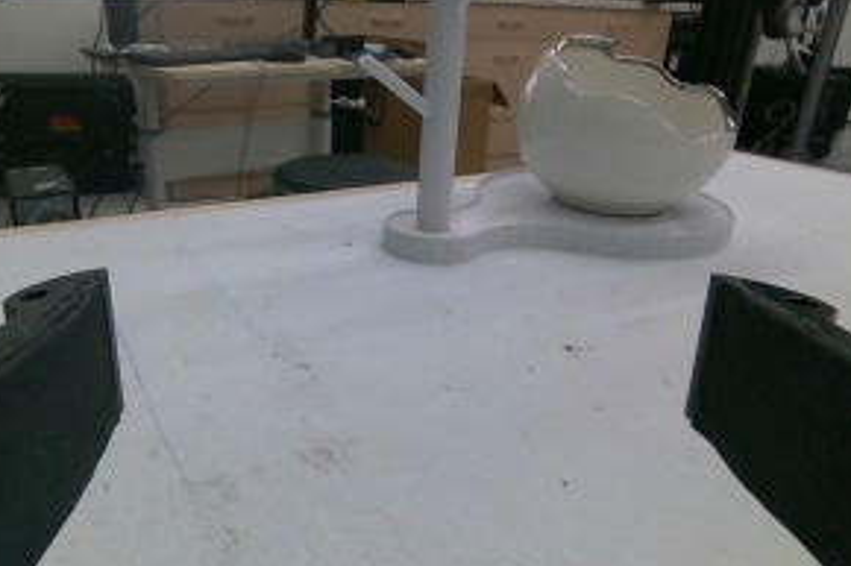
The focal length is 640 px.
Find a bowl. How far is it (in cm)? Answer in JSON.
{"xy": [626, 133], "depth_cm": 36.5}
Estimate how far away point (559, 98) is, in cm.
38.4
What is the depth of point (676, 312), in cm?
30.7
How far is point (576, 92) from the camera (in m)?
0.373
